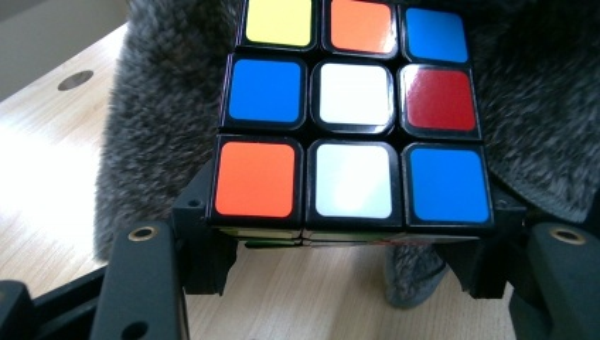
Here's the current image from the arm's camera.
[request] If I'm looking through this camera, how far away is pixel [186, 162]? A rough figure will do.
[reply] About 14 centimeters.
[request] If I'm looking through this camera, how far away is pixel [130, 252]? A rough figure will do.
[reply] About 6 centimeters.
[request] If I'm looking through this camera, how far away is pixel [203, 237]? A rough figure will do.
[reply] About 7 centimeters.
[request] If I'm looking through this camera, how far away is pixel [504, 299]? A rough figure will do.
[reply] About 14 centimeters.
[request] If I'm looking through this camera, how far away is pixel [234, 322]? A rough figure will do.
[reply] About 16 centimeters.
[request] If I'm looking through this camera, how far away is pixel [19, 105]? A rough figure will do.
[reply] About 40 centimeters.
